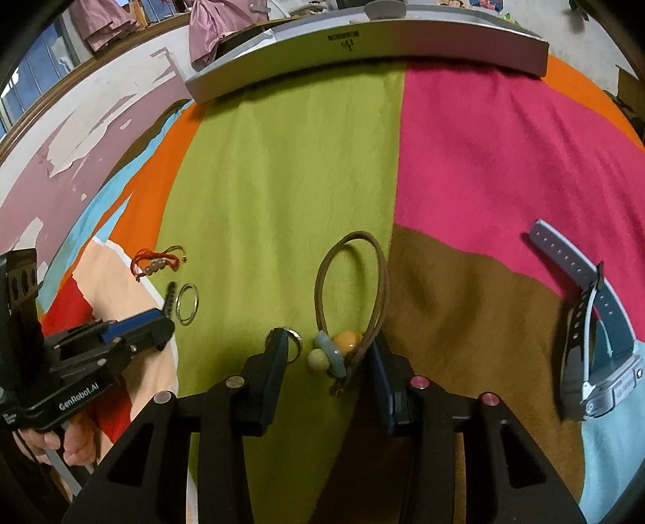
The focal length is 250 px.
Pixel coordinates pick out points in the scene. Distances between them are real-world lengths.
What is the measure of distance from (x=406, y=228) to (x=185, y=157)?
0.214m

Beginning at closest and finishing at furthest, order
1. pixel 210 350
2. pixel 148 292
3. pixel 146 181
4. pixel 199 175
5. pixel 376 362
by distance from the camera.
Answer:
pixel 376 362
pixel 210 350
pixel 148 292
pixel 199 175
pixel 146 181

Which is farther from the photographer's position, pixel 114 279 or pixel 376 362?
pixel 114 279

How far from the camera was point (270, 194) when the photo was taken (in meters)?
0.144

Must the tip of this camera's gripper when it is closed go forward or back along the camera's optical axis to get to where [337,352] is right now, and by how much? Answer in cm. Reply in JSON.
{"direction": "back", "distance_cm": 3.1}

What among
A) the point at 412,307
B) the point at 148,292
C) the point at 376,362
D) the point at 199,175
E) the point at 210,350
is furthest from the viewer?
the point at 199,175

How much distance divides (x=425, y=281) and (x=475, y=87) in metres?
0.133

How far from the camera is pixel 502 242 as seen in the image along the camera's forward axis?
0.321 ft

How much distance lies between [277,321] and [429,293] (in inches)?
2.95

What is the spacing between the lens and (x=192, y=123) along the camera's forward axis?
212 millimetres

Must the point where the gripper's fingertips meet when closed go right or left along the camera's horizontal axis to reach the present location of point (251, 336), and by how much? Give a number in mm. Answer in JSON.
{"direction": "left", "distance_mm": 39}

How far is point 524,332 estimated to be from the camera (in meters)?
0.080

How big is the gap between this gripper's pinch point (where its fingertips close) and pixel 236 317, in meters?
0.051

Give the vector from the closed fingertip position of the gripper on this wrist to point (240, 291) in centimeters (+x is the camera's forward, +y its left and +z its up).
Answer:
(0.6, 4.9, 2.5)

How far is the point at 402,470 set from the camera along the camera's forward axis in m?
0.075

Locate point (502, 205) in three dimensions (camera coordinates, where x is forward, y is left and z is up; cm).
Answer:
(10.1, -9.3, 3.4)

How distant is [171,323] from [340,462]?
0.130 m

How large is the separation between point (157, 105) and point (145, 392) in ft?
3.705

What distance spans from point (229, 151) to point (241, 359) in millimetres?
152

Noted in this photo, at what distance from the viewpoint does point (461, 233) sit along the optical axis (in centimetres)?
10.6

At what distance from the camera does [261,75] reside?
0.163 m

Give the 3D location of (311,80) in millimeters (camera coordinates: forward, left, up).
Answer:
(152, 10, 150)

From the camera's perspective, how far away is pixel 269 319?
12.4 cm

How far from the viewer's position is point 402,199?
118 mm

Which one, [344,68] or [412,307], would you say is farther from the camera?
[344,68]

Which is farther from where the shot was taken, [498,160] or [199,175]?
[199,175]

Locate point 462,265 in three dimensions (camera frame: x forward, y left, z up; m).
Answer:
(0.102, -0.064, 0.003)
